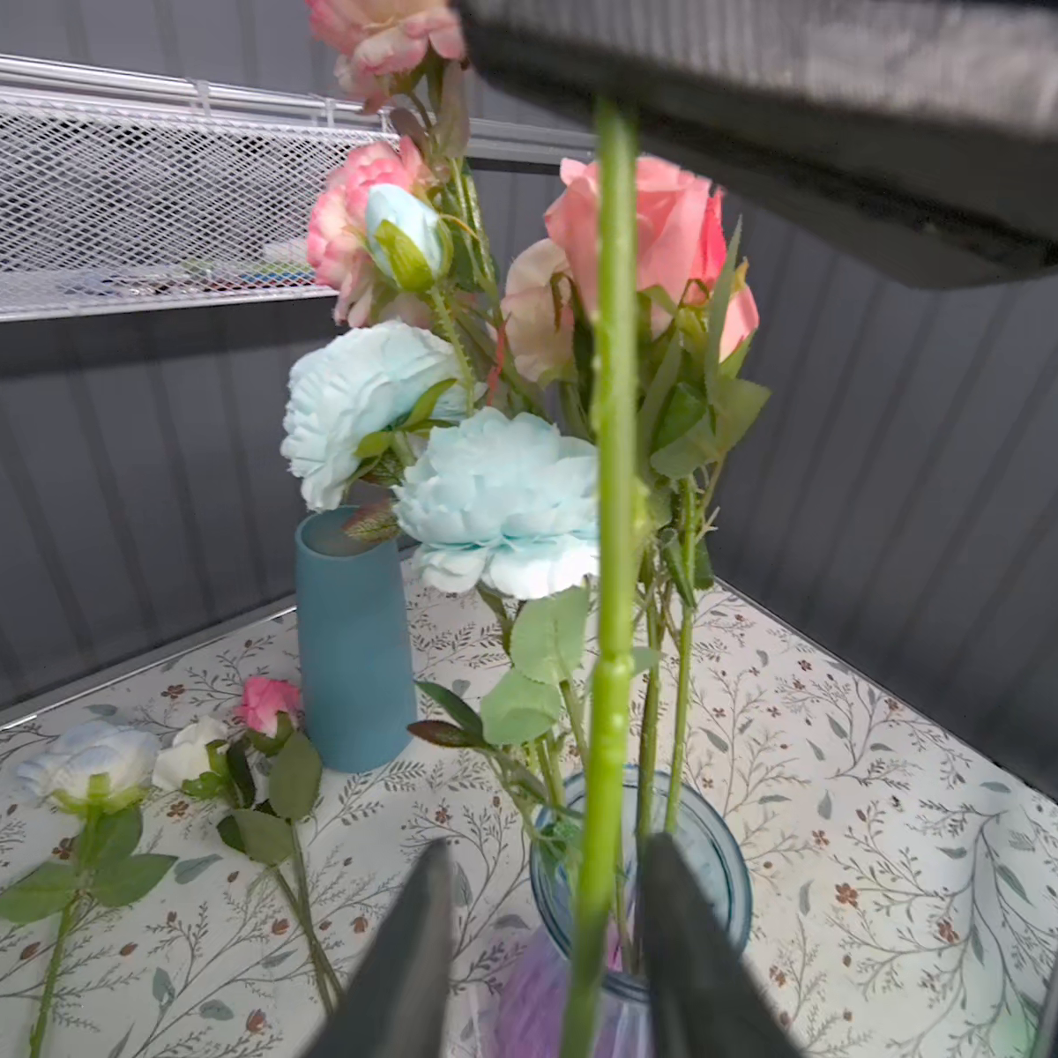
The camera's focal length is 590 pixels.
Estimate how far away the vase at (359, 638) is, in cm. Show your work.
True size: about 8.3 cm
Edges: (299, 645), (408, 633)
Apparent size = sqrt((408 - 299)^2 + (645 - 633)^2) = 110 px
Distance = focal length * true size / apparent size = 590 * 8.3 / 110 = 44.5 cm
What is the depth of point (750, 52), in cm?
5.7
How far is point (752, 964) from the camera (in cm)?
44.5
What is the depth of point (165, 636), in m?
0.641
